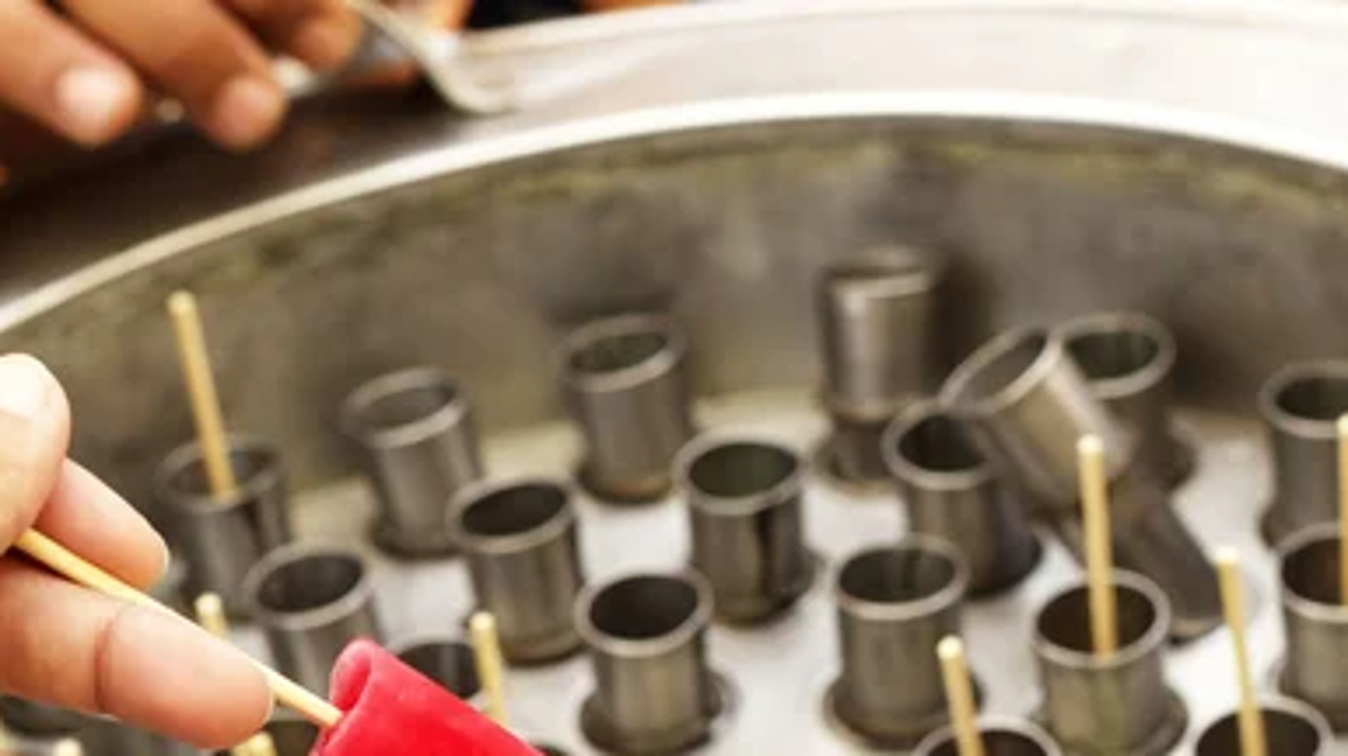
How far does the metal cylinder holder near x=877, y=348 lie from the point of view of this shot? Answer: Its depth is about 98.1 centimetres.
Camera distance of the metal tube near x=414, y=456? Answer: It's about 97.9 centimetres away.
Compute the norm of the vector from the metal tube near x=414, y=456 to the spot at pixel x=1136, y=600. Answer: Estimated: 17.7 centimetres.
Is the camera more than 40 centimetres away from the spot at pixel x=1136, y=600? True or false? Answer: True.
